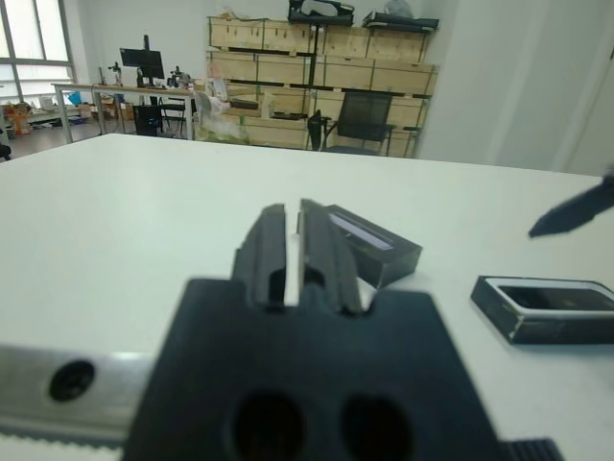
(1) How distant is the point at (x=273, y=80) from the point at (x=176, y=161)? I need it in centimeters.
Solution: ~262.9 cm
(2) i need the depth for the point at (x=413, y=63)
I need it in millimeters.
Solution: ~2503 mm
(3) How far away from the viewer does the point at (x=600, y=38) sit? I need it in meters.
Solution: ~1.973 m
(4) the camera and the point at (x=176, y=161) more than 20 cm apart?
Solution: yes
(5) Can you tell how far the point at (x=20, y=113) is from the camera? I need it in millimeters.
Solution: ~3241 mm
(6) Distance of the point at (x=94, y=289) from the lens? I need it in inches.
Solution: ~7.5 in
